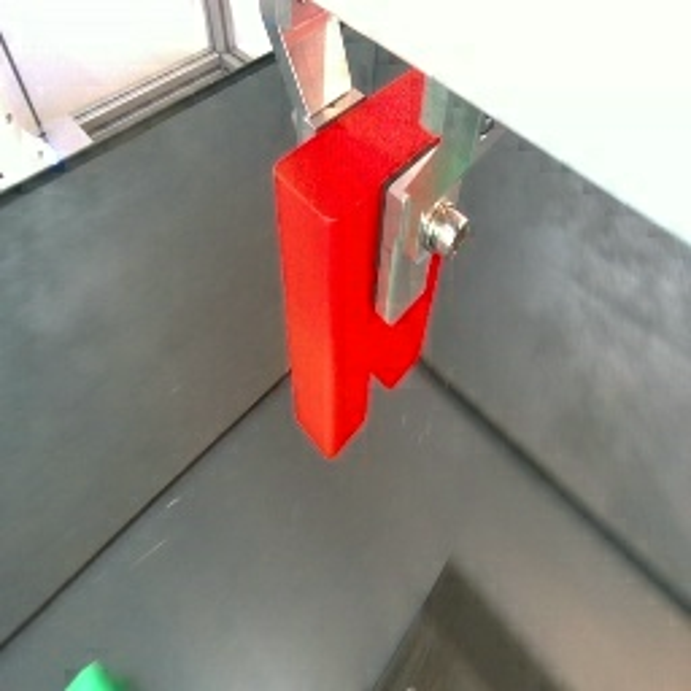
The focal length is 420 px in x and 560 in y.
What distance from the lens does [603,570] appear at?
0.341m

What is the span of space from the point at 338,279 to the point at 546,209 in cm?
33.0

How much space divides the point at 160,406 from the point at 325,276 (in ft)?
0.958

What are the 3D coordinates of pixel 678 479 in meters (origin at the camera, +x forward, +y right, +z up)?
(0.326, 0.266, -0.076)

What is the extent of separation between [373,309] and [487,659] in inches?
9.69

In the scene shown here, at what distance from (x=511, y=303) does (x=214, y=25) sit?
75.8 cm

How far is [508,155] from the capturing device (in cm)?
40.3

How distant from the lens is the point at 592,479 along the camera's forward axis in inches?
13.96

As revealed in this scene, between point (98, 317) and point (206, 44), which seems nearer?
point (98, 317)

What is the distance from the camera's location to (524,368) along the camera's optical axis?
38.5cm

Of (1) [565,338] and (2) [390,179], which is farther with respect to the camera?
(1) [565,338]

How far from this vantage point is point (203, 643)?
1.043 ft

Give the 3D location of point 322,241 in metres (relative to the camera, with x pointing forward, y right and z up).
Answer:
(0.116, -0.004, 0.022)

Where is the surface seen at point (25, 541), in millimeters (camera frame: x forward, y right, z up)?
(320, -238, -111)

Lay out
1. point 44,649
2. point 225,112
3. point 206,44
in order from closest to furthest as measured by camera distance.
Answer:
point 44,649 < point 225,112 < point 206,44

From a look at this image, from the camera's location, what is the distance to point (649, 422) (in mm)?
338

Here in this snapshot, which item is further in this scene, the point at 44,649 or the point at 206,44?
the point at 206,44

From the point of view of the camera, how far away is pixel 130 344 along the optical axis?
0.355m

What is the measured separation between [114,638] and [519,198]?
1.453 feet

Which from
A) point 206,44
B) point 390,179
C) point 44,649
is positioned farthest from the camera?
point 206,44

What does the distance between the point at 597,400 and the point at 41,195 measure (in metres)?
0.466

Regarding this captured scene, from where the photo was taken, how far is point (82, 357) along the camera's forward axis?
33.7 cm

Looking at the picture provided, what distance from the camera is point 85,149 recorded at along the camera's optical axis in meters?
0.344
